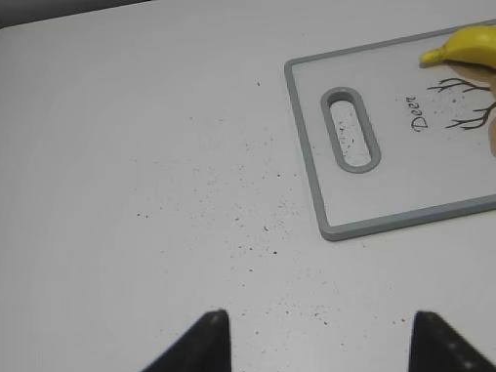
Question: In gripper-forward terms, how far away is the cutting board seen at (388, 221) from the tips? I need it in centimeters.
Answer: ~25.7 cm

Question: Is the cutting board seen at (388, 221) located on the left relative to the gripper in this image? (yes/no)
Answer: no

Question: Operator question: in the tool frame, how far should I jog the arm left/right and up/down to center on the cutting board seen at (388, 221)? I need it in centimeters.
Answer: right by 5.7 cm; down by 6.2 cm

